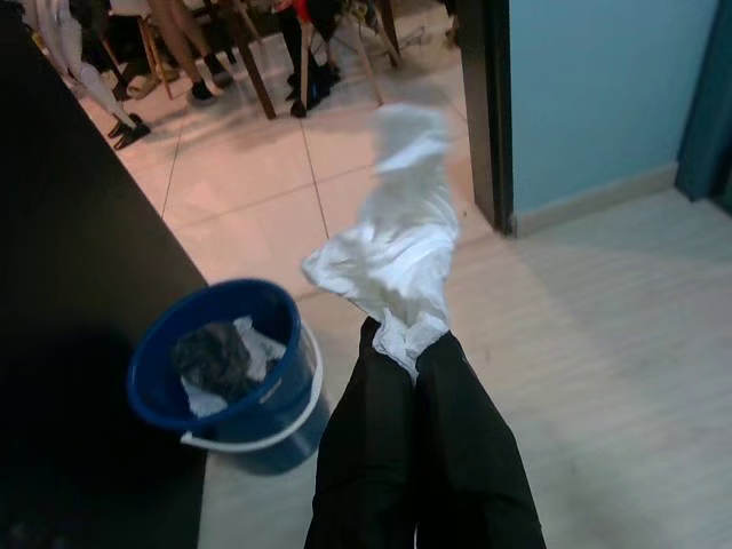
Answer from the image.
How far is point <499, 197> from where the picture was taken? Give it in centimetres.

~107.1 centimeters

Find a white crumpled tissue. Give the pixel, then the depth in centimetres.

<395, 259>, 9.3 centimeters

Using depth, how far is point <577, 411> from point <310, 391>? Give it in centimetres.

~46.6 centimeters

